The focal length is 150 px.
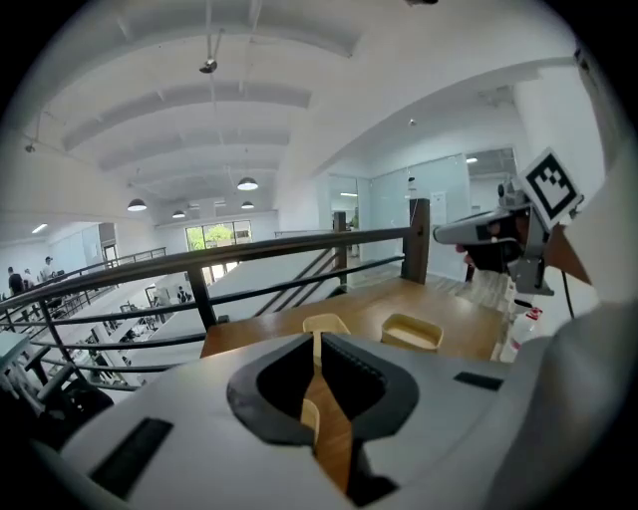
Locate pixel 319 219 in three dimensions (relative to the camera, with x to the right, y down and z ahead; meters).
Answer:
(0.027, -0.929, 3.584)

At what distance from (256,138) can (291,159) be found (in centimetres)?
121.1

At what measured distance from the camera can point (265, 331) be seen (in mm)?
464

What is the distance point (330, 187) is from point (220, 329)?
3811 mm

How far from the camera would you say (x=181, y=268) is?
49.4 cm

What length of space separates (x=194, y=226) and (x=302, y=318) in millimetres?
6529

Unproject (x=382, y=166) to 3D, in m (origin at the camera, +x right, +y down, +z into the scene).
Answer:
(1.717, -2.457, 3.524)

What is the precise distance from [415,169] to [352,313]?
12.557 ft

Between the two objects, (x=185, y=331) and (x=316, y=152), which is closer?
(x=185, y=331)

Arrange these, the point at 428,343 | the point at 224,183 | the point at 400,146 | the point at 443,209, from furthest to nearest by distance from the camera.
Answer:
the point at 224,183
the point at 400,146
the point at 443,209
the point at 428,343

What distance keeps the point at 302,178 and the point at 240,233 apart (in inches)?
135.65

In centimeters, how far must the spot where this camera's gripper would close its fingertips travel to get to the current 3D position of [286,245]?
59.0

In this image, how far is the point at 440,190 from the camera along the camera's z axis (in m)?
2.466

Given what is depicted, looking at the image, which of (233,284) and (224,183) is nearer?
(233,284)

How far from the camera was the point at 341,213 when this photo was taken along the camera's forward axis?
8.150ft

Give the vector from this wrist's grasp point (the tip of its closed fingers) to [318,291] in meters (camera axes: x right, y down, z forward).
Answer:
(-0.006, 0.540, 2.522)

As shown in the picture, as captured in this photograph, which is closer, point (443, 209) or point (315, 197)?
point (443, 209)

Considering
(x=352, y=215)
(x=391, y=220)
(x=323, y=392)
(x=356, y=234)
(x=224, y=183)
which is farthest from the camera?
(x=224, y=183)

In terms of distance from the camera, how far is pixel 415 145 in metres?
2.544

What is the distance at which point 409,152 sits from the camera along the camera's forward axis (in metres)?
2.737

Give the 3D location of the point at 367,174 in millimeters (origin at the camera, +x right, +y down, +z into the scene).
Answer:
(1442, -2456, 4007)

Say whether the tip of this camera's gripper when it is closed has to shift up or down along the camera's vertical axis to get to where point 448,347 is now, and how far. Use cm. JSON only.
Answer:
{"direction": "down", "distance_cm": 18.8}

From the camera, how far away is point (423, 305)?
52.6 centimetres

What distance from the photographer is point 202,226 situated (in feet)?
16.199

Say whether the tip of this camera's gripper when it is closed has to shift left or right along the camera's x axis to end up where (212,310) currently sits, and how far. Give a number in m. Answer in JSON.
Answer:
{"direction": "left", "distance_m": 0.501}

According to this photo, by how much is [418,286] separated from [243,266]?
6.978 feet

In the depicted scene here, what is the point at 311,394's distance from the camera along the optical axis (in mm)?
246
